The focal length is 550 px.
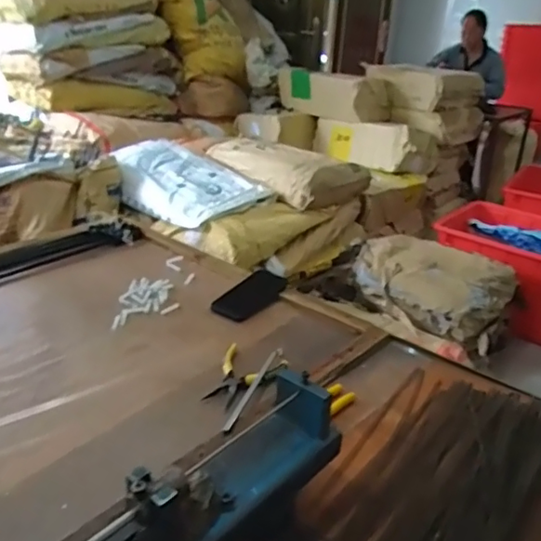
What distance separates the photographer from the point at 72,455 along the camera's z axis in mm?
714

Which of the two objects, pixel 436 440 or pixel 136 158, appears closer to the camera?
pixel 436 440

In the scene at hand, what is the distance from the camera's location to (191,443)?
2.446ft

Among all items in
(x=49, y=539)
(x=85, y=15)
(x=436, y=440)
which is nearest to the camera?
(x=49, y=539)

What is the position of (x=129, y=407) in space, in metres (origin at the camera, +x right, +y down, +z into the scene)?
(-0.202, 0.197, 0.789)

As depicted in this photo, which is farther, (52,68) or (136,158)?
(52,68)

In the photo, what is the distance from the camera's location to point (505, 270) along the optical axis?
2.014 meters

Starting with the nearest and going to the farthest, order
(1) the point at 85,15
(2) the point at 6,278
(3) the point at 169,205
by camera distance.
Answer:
(2) the point at 6,278, (3) the point at 169,205, (1) the point at 85,15

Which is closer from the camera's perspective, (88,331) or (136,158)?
(88,331)

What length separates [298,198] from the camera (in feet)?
6.885

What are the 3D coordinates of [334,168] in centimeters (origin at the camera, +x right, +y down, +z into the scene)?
(24.8, -39.6, 213.9)

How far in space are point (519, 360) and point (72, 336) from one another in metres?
1.579

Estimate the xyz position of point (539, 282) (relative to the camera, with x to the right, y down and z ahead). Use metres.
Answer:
(1.013, 0.044, 2.069)

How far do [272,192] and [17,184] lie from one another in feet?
3.004

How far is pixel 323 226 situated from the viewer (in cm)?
217.6

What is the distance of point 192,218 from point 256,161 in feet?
1.953

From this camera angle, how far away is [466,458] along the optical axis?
694 millimetres

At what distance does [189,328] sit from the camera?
3.231 ft

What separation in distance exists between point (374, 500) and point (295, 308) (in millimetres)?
461

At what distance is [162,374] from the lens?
85.9cm

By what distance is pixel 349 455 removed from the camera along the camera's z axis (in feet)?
2.376

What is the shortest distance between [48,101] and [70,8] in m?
0.451

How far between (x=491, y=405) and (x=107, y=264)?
891 mm
